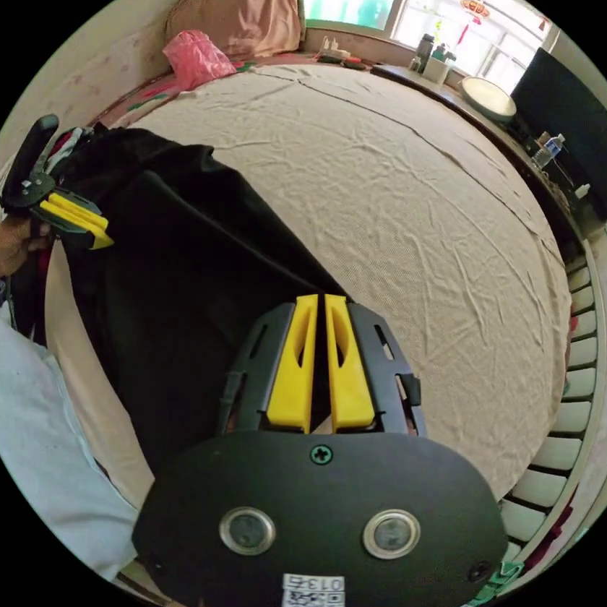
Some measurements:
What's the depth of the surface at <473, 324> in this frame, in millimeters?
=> 203mm
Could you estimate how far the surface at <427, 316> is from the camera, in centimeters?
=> 20.3cm
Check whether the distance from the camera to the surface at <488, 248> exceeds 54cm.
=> no
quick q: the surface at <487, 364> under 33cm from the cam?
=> yes
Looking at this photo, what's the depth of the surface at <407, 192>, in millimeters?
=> 252mm
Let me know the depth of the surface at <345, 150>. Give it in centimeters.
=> 26.9cm
